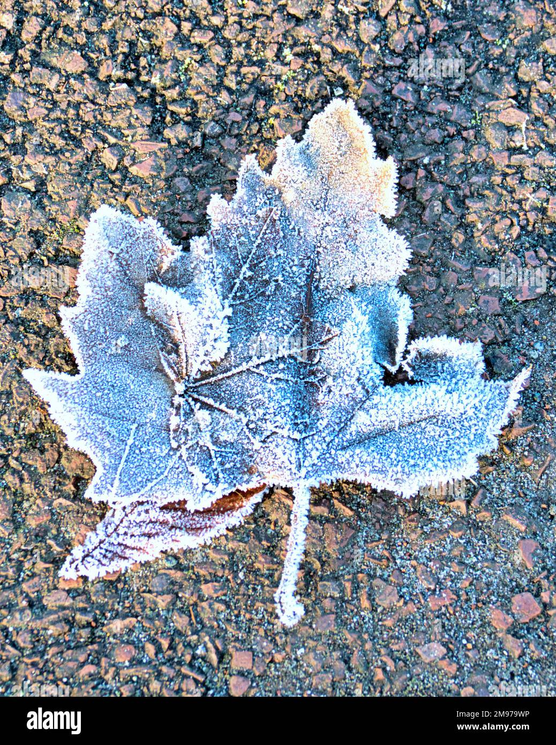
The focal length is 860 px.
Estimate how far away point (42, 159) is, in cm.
25.1
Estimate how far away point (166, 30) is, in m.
0.254
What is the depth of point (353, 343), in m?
0.216
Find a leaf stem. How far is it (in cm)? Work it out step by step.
Location: (293, 559)
Opposite edges: (286, 624), (302, 481)
Size in pixels = √((302 − 286)² + (624 − 481)²) = 144 px
Actual size ≈ 3.7 cm
Depth = focal length × actual size ÷ size in pixels = 860 × 3.7 ÷ 144 = 22.1 cm
